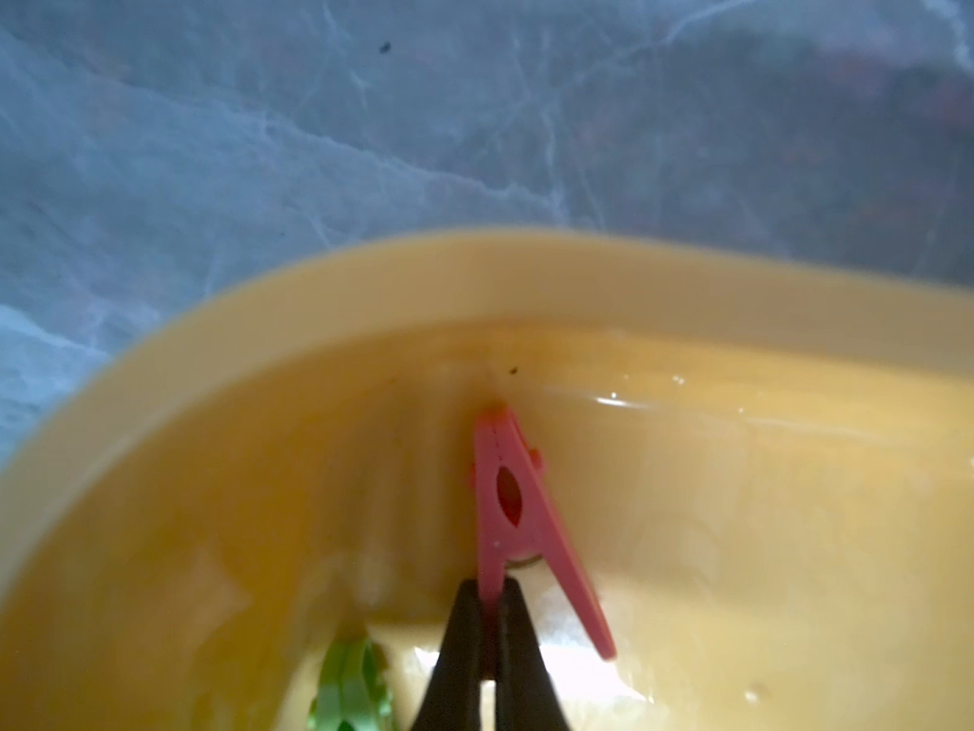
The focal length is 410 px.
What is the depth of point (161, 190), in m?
0.09
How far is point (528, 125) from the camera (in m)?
0.09
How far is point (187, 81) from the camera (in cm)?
8.8
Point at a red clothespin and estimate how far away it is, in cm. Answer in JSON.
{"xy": [520, 526], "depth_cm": 9.1}
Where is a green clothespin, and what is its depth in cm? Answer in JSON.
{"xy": [353, 699], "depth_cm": 9.3}
